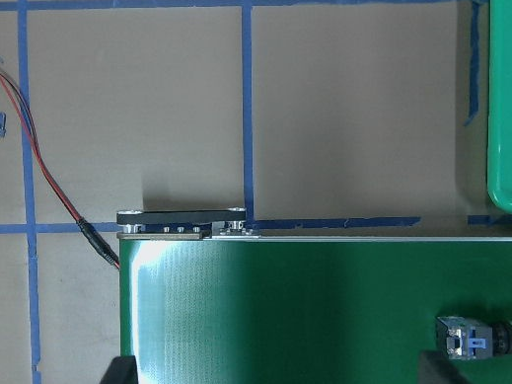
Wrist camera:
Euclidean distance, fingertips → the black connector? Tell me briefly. 37.2 cm, roughly.
